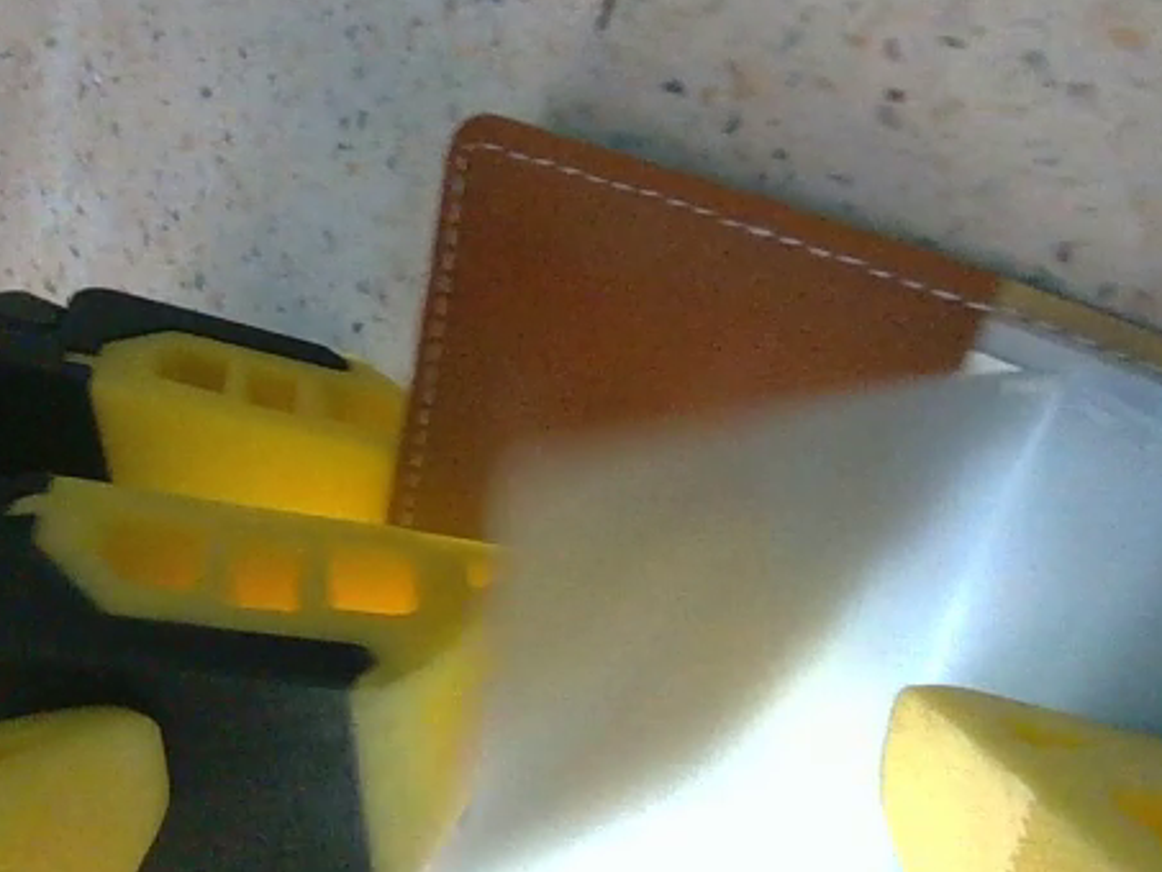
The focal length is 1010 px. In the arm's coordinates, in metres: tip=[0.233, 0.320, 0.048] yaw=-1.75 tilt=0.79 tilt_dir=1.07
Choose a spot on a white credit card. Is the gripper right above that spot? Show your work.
White credit card: pixel (740, 637)
Going straight down, the gripper lands at: (691, 616)
Gap right in the picture ≈ 0.006 m
Gap up in the picture ≈ -0.001 m
Picture right, in the arm's axes = (cos(yaw), sin(yaw)) = (cos(-1.75), sin(-1.75)) = (-0.178, -0.984)
Picture up, in the arm's axes = (-sin(yaw), cos(yaw)) = (0.984, -0.178)
Move = gap right × picture right + gap up × picture up = 0.006 × (-0.178, -0.984) + (-0.001) × (0.984, -0.178) = (-0.002, -0.006) m
New position = tip + move = (0.233, 0.320) + (-0.002, -0.006) = (0.231, 0.314) m
Length of the move = √((-0.002)² + (-0.006)²) = 0.006 m
Lined up (within 0.02 m)? 0.006 < 0.02, so yes
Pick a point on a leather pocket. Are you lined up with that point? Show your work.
Leather pocket: pixel (663, 303)
Going straight down, the gripper lands at: (691, 616)
Gap right in the picture ≈ -0.002 m
Gap up in the picture ≈ 0.036 m
Picture right, in the arm's axes = (cos(yaw), sin(yaw)) = (cos(-1.75), sin(-1.75)) = (-0.178, -0.984)
Picture up, in the arm's axes = (-sin(yaw), cos(yaw)) = (0.984, -0.178)
Move = gap right × picture right + gap up × picture up = -0.002 × (-0.178, -0.984) + 0.036 × (0.984, -0.178) = (0.036, -0.004) m
New position = tip + move = (0.233, 0.320) + (0.036, -0.004) = (0.269, 0.316) m
Length of the move = √(0.036² + (-0.004)²) = 0.036 m
Lined up (within 0.02 m)? 0.036 ≥ 0.02, so no
